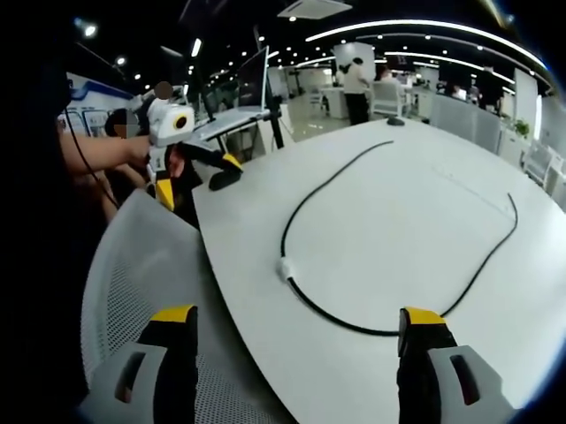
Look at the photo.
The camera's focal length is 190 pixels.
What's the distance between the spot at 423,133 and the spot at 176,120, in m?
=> 0.928 m.
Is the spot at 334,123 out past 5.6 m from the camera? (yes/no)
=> No.
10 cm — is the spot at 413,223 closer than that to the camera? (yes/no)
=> No.
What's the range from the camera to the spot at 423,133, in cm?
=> 64.2 cm.
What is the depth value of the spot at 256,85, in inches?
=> 20.9 in.
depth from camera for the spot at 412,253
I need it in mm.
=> 239 mm.
